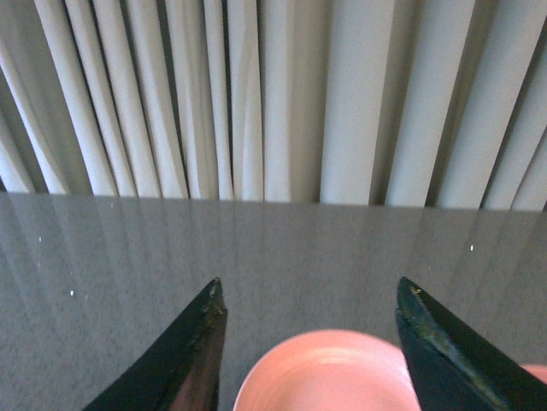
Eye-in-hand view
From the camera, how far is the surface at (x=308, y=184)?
It's about 0.679 meters away.

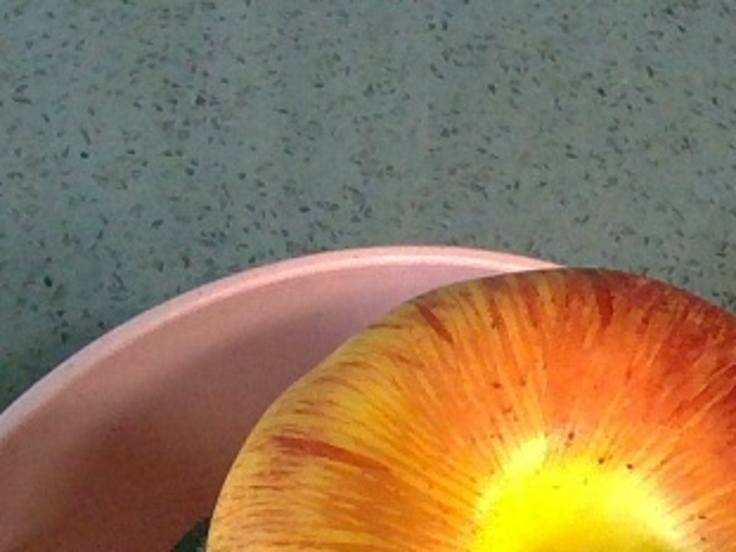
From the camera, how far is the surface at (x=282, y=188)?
It's about 0.206 meters away.

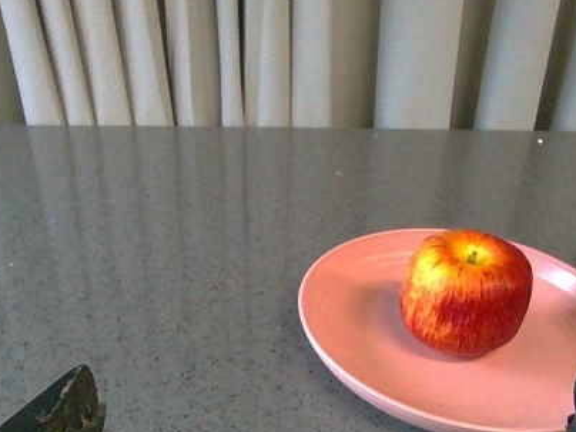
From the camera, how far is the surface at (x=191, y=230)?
It's about 0.484 meters away.

